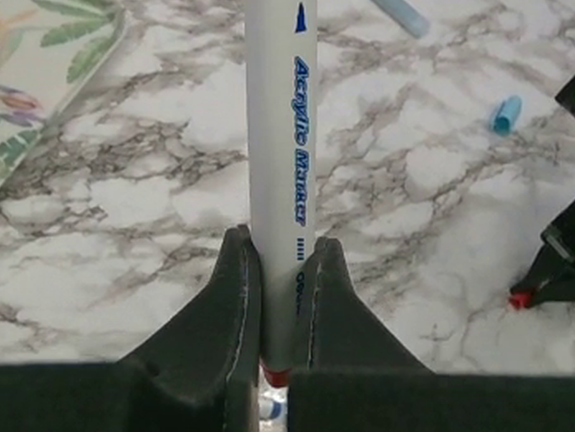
The camera is separated from pixel x=403, y=20 by 26.0 inches.
The camera is separated from pixel x=205, y=320 by 3.8 inches.
From where the picture was taken, pixel x=166, y=47 is about 22.0 inches away.
From the camera's viewpoint, the farther of pixel x=156, y=177 and pixel x=273, y=295 is pixel x=156, y=177.
Along the camera's viewing axis, pixel x=128, y=86 is 20.8 inches out.
From the lens, pixel x=58, y=30 is about 20.8 inches away.
In the real scene, pixel x=156, y=177 and pixel x=273, y=295 are separated by 15.8 inches, point to point.
